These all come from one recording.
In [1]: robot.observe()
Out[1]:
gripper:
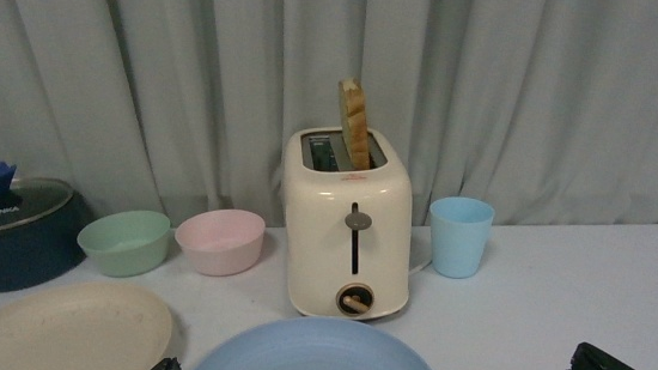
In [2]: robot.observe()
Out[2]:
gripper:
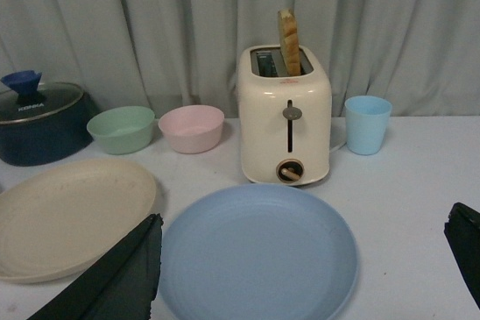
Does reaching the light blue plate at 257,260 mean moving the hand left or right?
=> Should be left.
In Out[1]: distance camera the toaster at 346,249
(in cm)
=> Around 47.2cm.
